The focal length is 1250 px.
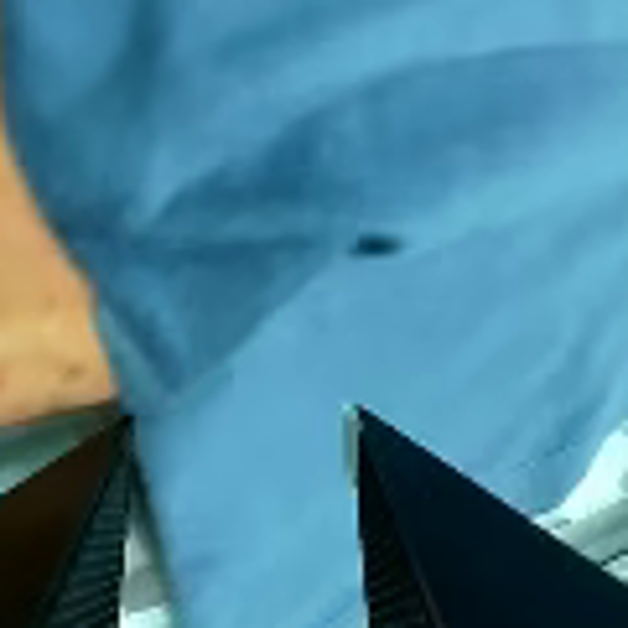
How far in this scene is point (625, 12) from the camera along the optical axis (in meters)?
0.243

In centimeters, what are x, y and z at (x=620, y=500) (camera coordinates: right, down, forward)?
(11.7, 7.1, 48.8)

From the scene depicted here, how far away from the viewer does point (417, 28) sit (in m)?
0.206

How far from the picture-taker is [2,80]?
0.160 metres

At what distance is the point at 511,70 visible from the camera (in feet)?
0.763

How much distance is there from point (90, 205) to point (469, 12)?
75mm

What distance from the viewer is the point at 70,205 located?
181 millimetres

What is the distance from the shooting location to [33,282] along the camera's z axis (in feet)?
0.615

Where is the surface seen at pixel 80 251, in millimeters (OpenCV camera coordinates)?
(-36, -10, 190)

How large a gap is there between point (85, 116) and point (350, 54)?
0.158 feet

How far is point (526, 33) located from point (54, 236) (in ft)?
0.319

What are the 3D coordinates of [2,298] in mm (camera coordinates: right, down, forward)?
(-47, -2, 185)

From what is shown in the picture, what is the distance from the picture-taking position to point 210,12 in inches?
6.75

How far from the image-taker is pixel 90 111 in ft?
0.562

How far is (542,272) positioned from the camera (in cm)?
28.4

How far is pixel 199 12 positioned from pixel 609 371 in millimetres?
202
